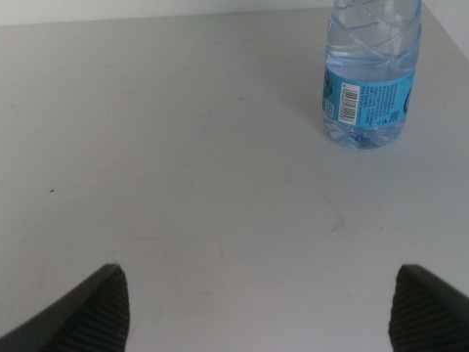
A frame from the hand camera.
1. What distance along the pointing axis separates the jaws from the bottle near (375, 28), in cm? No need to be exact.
The bottle near (375, 28): 21 cm.
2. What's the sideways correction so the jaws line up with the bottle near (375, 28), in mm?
It comes to 85 mm right.
